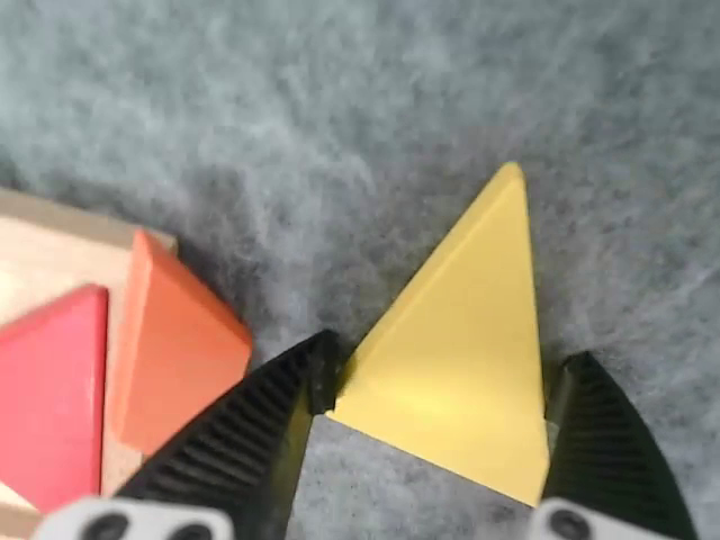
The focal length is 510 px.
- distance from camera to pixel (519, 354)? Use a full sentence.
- In this image, the depth of pixel (519, 354) is roughly 107mm.
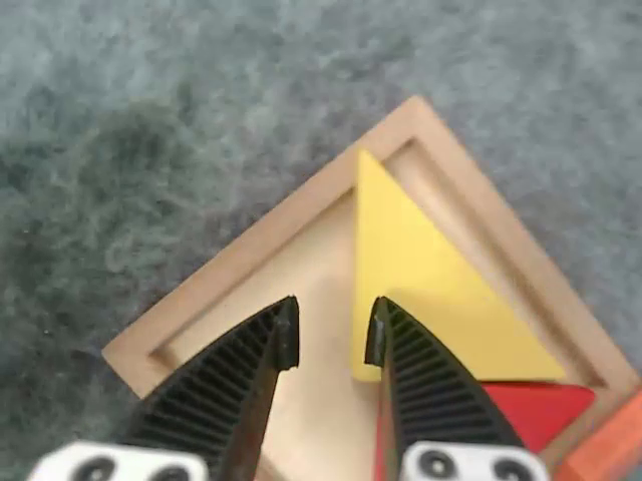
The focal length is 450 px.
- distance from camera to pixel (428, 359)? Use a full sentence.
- In this image, the depth of pixel (428, 359) is roughly 100mm.
